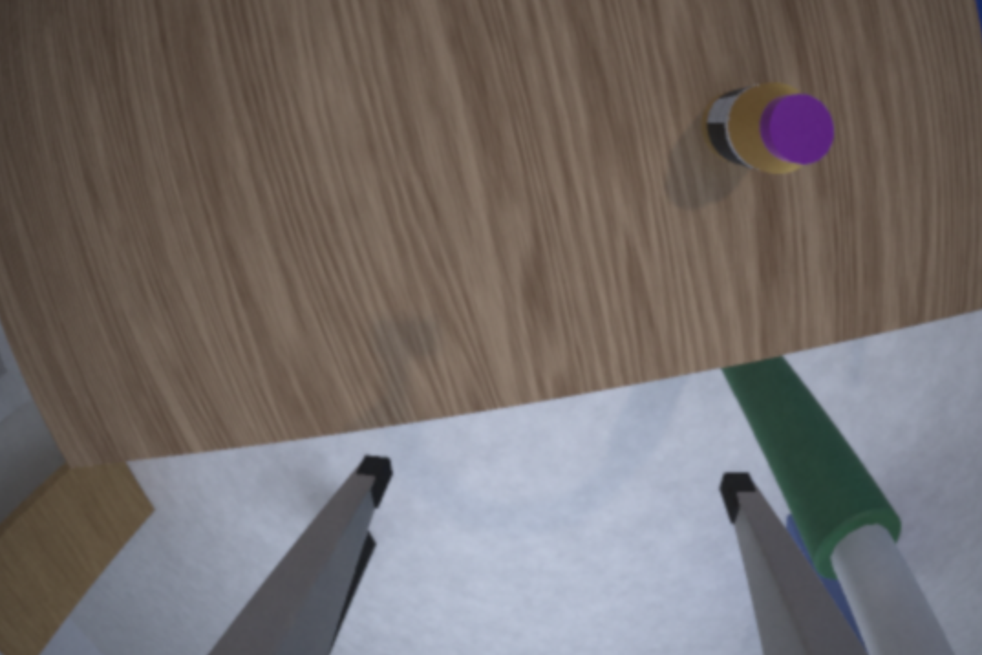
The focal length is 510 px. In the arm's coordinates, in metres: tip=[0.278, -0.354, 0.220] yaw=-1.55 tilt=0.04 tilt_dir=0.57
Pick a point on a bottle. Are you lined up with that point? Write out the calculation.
Bottle: pixel (767, 127)
Spot straight below the gripper: (571, 278)
Gap right in the image ~ 0.079 m
Gap up in the image ~ 0.098 m
Image right, in the arm's axes = (cos(yaw), sin(yaw)) = (cos(-1.55), sin(-1.55)) = (0.021, -1.000)
Image up, in the arm's axes = (-sin(yaw), cos(yaw)) = (1.000, 0.021)
Move = gap right * image right + gap up * image up = 0.079 * (0.021, -1.000) + 0.098 * (1.000, 0.021) = (0.100, -0.077) m
Goal = tip + move = (0.278, -0.354) + (0.100, -0.077) = (0.378, -0.431) m
Distance to move = sqrt(0.100**2 + (-0.077)**2) = 0.126 m
Lined up (within 0.02 m)? 0.126 >= 0.02, so no
